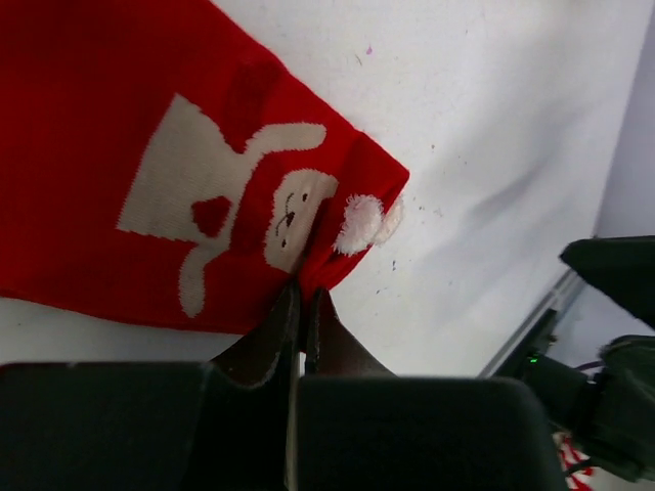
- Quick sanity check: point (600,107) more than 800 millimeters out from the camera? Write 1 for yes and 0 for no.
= 0
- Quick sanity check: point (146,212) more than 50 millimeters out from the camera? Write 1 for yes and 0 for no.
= 1
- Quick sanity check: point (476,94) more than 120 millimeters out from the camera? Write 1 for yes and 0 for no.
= 1
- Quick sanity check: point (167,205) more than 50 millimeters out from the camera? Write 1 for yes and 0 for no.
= 1
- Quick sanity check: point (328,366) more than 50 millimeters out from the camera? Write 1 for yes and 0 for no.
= 1
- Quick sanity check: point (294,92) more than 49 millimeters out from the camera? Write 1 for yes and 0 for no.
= 1
